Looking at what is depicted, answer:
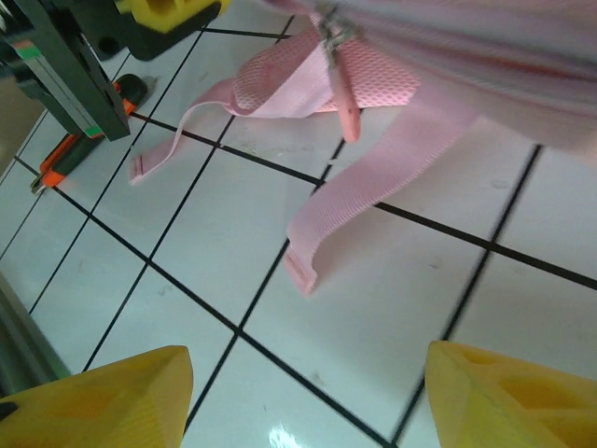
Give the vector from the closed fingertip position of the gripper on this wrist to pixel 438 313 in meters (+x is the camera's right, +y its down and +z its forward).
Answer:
(0.062, 0.004, 0.074)

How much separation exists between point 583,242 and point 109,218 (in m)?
0.32

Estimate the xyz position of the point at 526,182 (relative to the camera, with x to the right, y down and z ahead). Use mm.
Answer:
(106, -21, 169)

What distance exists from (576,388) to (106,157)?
0.37 m

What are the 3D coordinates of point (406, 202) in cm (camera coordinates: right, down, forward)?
(5.7, -1.4, 19.3)

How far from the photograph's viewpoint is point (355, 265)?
0.636 feet

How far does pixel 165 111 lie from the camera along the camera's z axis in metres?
0.32

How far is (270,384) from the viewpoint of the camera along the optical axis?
0.633 feet

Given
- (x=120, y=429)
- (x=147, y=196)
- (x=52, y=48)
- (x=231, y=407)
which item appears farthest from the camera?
(x=147, y=196)

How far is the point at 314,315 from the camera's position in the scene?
0.20 m

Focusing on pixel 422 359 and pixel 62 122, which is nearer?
pixel 62 122

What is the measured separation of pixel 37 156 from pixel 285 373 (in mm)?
396

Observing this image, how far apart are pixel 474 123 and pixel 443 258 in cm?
7.4

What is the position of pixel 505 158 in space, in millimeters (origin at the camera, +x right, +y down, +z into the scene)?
(100, -34, 178)

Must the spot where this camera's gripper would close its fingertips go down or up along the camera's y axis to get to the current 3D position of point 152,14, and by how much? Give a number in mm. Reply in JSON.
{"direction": "up", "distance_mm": 105}

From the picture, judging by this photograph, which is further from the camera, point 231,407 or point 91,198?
point 91,198

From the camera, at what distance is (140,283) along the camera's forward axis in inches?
10.42

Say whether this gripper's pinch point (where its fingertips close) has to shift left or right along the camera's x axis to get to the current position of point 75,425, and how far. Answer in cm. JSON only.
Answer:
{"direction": "left", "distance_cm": 3.8}

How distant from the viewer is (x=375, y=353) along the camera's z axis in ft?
0.57

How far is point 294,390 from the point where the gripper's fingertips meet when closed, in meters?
0.10

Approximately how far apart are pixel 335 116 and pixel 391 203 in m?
0.07

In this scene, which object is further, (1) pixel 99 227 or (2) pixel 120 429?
(1) pixel 99 227

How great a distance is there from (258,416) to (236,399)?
1.7cm

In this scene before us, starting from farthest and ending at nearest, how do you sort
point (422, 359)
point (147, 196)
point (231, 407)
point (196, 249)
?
point (147, 196) > point (196, 249) > point (231, 407) > point (422, 359)

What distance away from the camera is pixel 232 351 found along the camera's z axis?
21.0cm

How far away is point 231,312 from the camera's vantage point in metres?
0.22

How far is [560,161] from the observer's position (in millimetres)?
166
